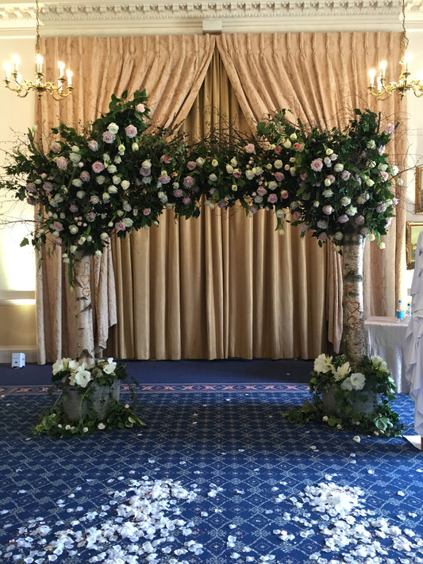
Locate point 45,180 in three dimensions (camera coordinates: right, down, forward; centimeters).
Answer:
(-139, -85, 430)

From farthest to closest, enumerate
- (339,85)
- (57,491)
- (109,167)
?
(339,85)
(109,167)
(57,491)

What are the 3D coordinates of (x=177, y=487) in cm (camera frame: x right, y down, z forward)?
(-22, 136, 338)

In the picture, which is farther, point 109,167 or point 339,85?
point 339,85

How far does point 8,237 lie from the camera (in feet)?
24.7

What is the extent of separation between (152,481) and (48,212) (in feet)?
7.85

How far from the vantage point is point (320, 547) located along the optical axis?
8.95 feet

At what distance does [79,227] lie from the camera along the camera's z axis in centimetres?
439

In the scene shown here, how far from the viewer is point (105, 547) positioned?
108 inches

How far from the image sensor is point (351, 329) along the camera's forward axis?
4.64 metres

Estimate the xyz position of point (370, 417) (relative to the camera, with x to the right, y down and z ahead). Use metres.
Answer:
(1.37, 1.17, 4.42)

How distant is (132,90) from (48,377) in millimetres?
4125

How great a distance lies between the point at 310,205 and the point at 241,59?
3783 mm

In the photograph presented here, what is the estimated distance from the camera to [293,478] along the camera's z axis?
3.55m

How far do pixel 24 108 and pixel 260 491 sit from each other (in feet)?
21.0

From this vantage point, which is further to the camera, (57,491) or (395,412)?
(395,412)

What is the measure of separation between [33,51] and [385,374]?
6.59 metres

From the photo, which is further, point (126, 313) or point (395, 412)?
point (126, 313)

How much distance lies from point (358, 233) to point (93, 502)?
3.05m

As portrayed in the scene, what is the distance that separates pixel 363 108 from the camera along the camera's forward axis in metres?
7.14

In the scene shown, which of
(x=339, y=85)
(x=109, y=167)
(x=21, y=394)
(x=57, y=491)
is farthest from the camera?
(x=339, y=85)

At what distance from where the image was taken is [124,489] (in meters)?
3.40

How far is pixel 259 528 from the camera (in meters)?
2.92
